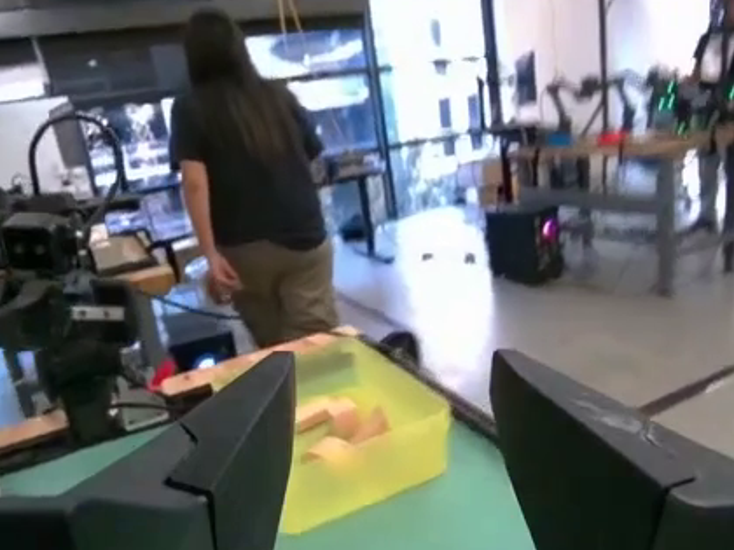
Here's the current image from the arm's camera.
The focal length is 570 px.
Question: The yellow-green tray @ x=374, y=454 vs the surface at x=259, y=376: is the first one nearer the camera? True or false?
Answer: false

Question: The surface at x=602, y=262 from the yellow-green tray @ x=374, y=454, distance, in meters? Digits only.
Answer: 3.782

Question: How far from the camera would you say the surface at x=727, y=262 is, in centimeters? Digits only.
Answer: 346.2

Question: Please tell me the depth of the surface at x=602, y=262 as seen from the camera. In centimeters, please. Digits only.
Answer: 390.8

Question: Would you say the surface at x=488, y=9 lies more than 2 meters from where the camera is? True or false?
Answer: true

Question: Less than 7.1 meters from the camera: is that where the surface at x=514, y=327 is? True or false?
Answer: true

